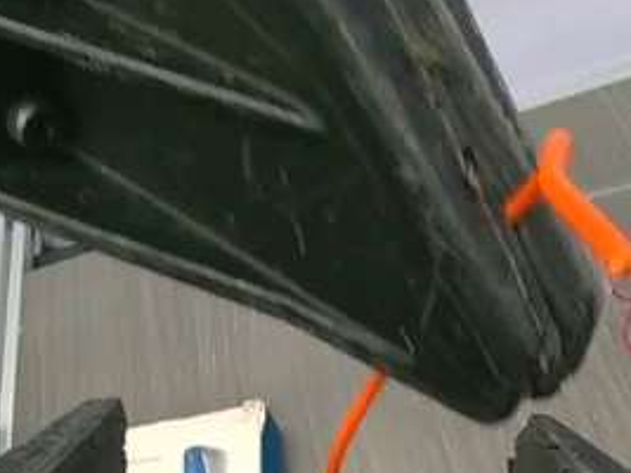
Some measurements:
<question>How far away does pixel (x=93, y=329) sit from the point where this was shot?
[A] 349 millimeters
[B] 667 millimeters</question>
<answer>[B] 667 millimeters</answer>
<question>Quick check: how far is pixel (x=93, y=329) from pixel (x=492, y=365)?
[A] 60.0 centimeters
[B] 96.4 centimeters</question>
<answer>[A] 60.0 centimeters</answer>
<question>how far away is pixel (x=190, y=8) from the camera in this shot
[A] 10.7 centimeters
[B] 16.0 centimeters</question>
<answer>[A] 10.7 centimeters</answer>
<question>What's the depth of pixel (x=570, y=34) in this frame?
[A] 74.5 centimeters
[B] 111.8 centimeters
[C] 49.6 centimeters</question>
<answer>[A] 74.5 centimeters</answer>
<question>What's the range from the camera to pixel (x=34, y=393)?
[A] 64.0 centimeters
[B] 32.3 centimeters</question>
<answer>[A] 64.0 centimeters</answer>
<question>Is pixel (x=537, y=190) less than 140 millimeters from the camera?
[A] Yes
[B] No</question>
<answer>[A] Yes</answer>
